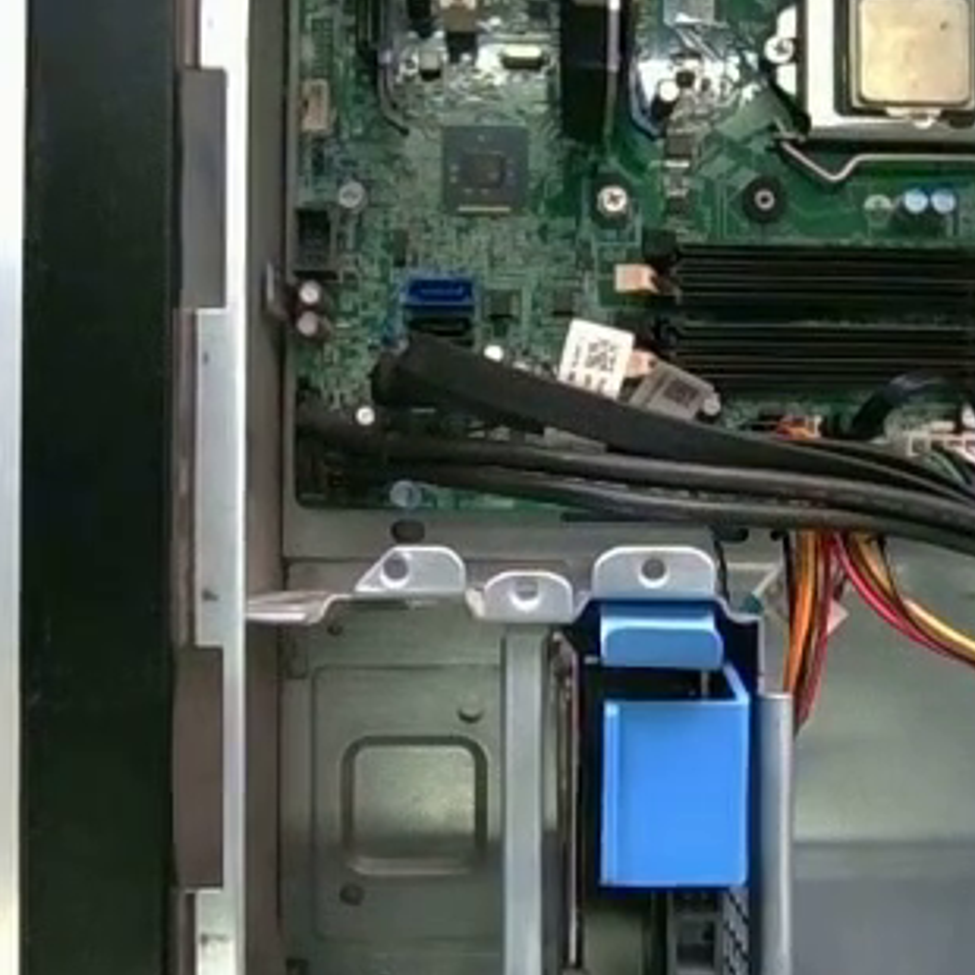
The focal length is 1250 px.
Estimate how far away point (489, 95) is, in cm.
31.3
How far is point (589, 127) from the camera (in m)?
0.28
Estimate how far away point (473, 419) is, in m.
0.26
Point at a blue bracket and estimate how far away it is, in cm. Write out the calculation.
Location: (677, 753)
Edge pixels: (676, 608), (676, 888)
Size in the image = 888 - 608 = 280 px
Actual size ~ 3.9 cm
Depth = focal length * actual size / size in the image = 1250 * 3.9 / 280 = 17.4 cm
